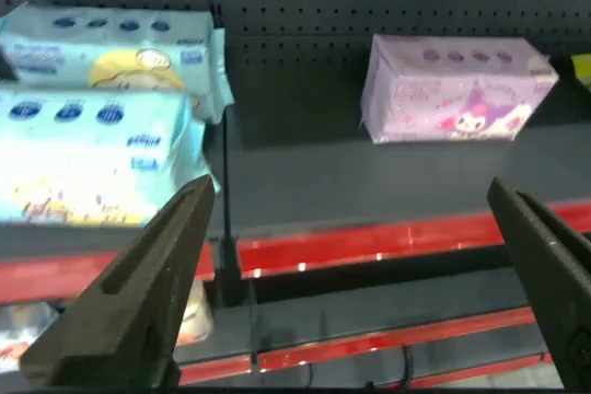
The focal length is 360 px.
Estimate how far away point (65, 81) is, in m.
0.388
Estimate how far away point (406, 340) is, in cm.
75.5
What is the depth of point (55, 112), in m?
0.297
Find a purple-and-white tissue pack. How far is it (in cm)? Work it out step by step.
Location: (454, 89)
Opposite edges: (365, 88), (546, 93)
Apparent span = √((546 - 365)² + (93 - 88)²) = 181 px
Real span ≈ 21.5 cm
Depth = focal length · real span / apparent span = 360 · 21.5 / 181 = 42.8 cm
